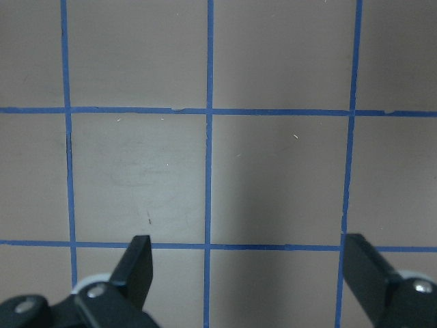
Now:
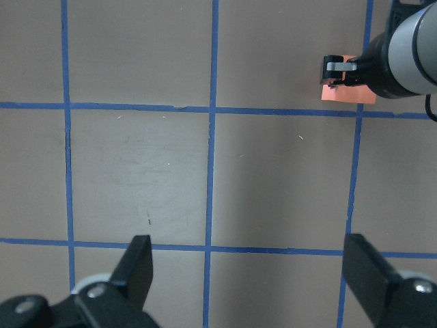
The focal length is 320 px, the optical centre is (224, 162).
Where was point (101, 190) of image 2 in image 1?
[102, 191]
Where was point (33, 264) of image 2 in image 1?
[35, 265]
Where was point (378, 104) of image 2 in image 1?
[370, 103]
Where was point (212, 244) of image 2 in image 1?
[212, 242]
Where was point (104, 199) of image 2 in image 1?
[105, 200]
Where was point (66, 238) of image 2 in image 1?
[68, 239]
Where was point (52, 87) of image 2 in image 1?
[53, 92]
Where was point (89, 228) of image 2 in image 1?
[91, 229]
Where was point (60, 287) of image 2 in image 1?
[61, 287]
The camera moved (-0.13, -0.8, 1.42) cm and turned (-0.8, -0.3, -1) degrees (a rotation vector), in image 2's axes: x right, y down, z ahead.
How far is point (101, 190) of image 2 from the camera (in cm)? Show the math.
Same point in image 1: (102, 191)
Lens distortion: small
Without the rotation = (102, 191) rotated by (0.8, 0.3, 1) degrees = (104, 184)
Parallax in y = 184 - 190 = -6 px, too small to triangulate
Depth ≈ 53.7 cm
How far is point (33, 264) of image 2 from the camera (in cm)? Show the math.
Same point in image 1: (35, 265)
Lens distortion: small
Without the rotation = (35, 265) rotated by (0.8, 0.3, 1) degrees = (36, 257)
Parallax in y = 257 - 264 = -7 px, too small to triangulate
Depth ≈ 55.7 cm
